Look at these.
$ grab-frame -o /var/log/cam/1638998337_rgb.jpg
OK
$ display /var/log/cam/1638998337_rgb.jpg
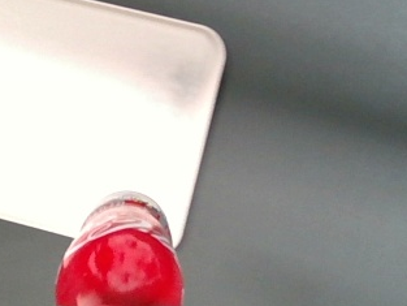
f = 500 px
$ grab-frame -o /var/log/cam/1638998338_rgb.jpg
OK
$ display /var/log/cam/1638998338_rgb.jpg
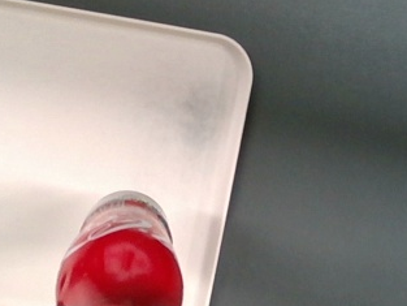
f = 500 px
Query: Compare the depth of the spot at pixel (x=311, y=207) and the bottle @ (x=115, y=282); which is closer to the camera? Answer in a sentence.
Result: Of the two, the spot at pixel (x=311, y=207) and the bottle @ (x=115, y=282), the one nearest the camera is the bottle @ (x=115, y=282).
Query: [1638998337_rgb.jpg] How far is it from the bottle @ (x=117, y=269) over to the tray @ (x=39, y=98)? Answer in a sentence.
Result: The straight-line distance between the bottle @ (x=117, y=269) and the tray @ (x=39, y=98) is 44.5 cm.
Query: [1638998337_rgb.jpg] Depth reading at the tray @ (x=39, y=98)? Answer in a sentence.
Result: Seen from the camera, the tray @ (x=39, y=98) lies at a depth of 56.0 cm.
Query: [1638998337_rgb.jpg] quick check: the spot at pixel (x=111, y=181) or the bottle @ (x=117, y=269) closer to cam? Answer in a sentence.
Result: Weighing the spot at pixel (x=111, y=181) against the bottle @ (x=117, y=269) for camera distance, the nearer is the bottle @ (x=117, y=269).
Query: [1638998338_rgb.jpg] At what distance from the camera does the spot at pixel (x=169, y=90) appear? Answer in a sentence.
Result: The spot at pixel (x=169, y=90) lies at roughly 41.7 cm from the camera.
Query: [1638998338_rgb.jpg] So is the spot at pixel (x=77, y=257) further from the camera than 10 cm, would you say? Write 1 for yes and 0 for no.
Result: 1
